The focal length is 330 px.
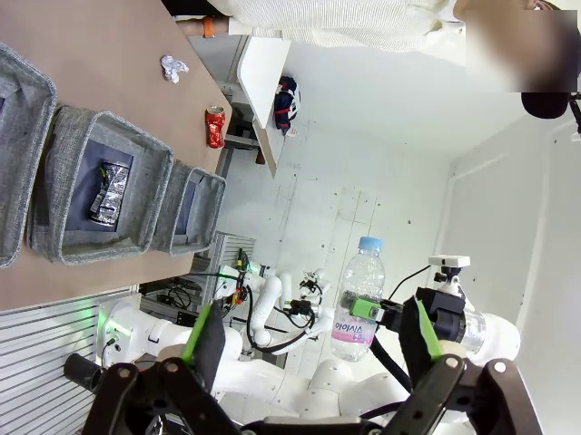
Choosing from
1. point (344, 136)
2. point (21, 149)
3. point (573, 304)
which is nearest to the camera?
point (21, 149)

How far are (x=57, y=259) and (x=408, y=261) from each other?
12.266ft

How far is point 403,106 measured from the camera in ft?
8.849

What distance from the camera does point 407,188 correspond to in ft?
12.217

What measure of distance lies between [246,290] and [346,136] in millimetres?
2456

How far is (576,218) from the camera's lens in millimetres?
1402

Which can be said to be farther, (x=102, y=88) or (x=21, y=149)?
(x=102, y=88)

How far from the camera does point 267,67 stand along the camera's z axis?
1.411 meters

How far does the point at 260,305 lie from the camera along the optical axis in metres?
2.007

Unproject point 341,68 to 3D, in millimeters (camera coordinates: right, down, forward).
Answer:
(376, -1191, 2350)

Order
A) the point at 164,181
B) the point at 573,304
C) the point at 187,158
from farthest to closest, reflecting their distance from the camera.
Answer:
the point at 573,304 > the point at 187,158 > the point at 164,181

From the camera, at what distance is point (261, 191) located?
3.857 metres

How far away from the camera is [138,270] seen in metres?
0.746

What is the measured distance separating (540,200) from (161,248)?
2.276 metres

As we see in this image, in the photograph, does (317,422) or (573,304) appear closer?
(317,422)

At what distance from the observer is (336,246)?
376.4cm

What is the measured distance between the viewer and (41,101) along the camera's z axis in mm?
294

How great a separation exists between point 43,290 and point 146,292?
1837 millimetres

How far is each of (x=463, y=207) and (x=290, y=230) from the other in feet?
6.407

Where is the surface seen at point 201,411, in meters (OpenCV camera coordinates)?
(-0.025, 0.053, 0.079)

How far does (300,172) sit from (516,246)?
98.27 inches

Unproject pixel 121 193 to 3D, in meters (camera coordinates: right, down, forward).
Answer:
(-0.302, -0.050, 0.525)

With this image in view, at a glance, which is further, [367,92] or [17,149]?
[367,92]
